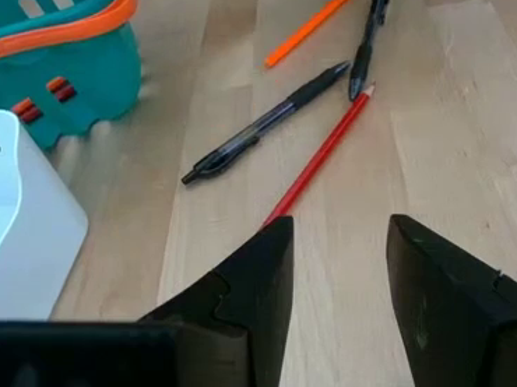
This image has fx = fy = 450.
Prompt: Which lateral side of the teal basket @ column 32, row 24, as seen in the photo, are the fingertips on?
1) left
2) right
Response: 2) right

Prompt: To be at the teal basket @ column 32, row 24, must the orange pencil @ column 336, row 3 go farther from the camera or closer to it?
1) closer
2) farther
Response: 1) closer

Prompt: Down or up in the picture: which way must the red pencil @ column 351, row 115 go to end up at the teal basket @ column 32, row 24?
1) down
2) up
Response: 2) up

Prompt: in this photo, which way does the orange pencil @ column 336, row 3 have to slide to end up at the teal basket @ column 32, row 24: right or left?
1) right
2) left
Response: 2) left

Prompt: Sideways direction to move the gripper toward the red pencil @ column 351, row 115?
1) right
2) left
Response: 1) right

